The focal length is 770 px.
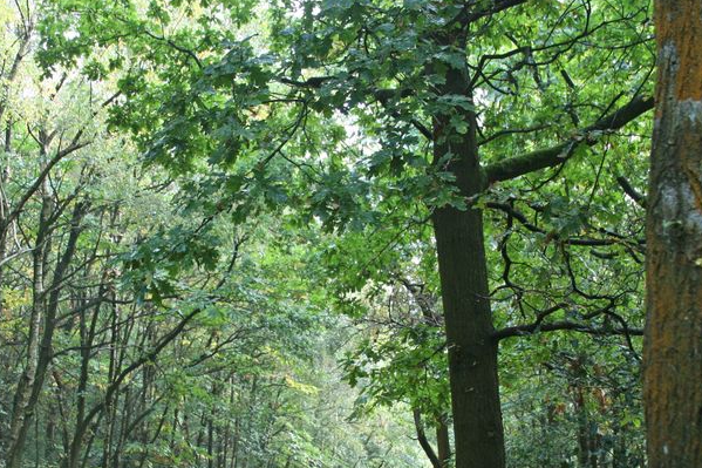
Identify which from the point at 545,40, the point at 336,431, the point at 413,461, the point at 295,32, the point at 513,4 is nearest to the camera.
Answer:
the point at 295,32

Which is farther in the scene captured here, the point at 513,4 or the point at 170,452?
the point at 170,452

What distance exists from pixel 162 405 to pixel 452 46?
21.1m

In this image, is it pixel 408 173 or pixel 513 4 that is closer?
pixel 408 173

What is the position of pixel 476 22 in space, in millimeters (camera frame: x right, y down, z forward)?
(967, -1663, 6600)

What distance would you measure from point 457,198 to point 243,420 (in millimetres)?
25034

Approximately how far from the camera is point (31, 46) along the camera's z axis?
14.7 metres

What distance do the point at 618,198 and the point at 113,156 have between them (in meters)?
11.0

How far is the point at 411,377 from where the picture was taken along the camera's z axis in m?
7.65

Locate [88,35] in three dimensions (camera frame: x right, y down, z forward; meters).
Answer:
(-2.58, -1.92, 7.48)

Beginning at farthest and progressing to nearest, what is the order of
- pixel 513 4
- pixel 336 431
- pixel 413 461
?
pixel 413 461 → pixel 336 431 → pixel 513 4

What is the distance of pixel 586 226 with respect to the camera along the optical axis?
529cm

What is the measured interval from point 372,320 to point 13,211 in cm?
899

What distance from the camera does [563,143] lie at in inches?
247

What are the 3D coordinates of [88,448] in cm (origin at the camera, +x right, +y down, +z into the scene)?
(-693, 566, 1912)

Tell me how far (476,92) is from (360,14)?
14.1 feet

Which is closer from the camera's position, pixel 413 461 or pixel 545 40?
pixel 545 40

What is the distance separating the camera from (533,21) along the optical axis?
764cm

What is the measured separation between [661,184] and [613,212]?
168 inches

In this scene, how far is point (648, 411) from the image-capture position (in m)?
2.10

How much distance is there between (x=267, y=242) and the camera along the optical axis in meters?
15.8

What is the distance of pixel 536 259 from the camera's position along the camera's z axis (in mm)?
8835

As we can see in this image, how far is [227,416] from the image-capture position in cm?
2676
